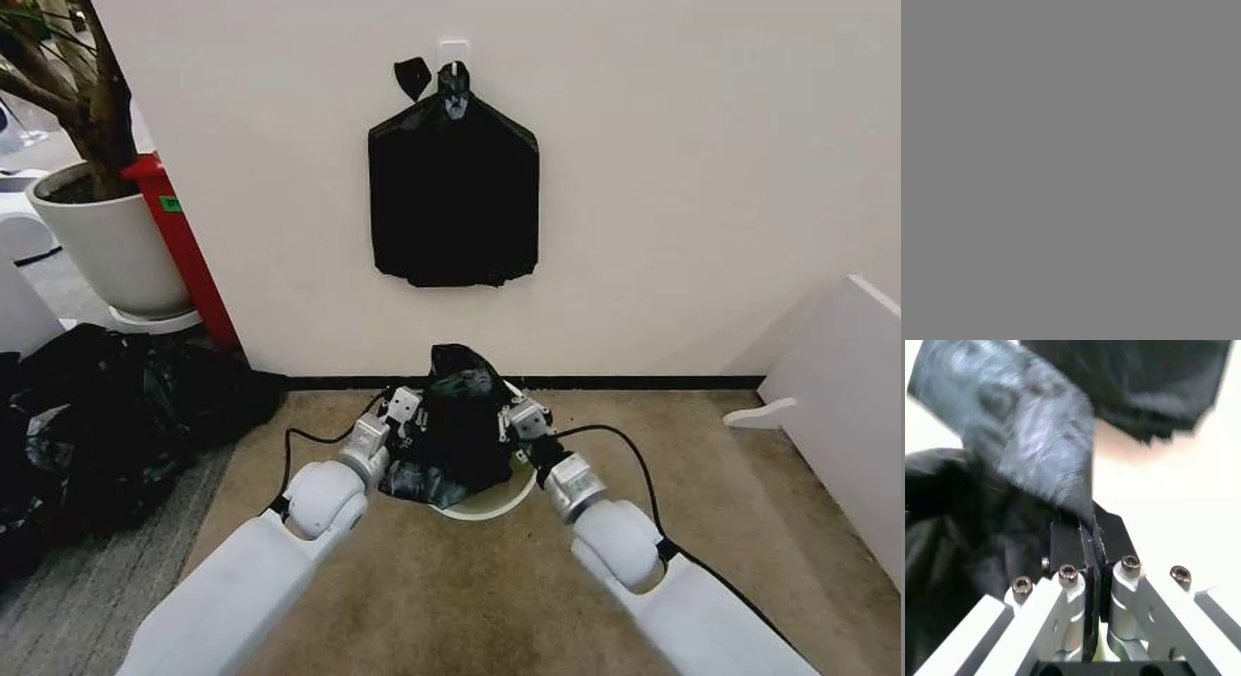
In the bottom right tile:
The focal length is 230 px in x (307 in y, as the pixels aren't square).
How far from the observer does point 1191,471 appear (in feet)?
1.332

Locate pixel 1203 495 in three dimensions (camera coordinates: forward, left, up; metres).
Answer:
(0.409, -0.224, 0.016)

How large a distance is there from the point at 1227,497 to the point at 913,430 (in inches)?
29.61

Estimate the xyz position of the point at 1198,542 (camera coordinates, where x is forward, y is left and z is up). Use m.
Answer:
(0.434, -0.228, -0.048)

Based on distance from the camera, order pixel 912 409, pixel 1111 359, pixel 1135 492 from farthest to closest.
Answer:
pixel 912 409, pixel 1135 492, pixel 1111 359

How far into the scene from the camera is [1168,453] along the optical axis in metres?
0.412

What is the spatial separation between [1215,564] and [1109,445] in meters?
0.254

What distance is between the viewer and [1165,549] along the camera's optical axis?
45.8cm

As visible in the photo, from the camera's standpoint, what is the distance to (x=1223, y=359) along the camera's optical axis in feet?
1.043

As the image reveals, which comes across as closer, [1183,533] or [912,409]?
[1183,533]

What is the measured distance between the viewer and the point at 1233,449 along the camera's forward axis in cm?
37.6

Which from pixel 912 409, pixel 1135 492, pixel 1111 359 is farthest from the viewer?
pixel 912 409

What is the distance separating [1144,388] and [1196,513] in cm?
19.4

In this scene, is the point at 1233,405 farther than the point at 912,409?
No

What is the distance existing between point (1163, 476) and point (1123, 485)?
7.2cm

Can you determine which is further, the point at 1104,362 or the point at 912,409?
the point at 912,409

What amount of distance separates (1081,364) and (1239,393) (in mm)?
238

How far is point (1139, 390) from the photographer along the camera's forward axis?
353 mm

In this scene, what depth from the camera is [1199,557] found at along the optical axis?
44.0 cm

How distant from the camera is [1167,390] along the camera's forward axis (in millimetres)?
342

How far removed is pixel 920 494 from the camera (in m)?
0.179

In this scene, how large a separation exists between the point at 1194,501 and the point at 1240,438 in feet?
0.318

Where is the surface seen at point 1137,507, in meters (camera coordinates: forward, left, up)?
(0.456, -0.125, 0.002)
